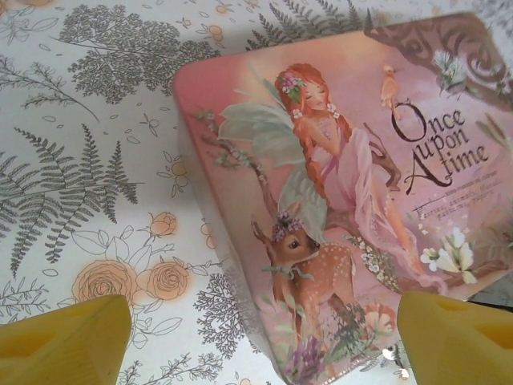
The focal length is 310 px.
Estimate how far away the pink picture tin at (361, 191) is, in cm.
18.0
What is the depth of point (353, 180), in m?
0.177
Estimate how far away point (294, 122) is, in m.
0.175
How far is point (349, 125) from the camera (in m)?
0.185
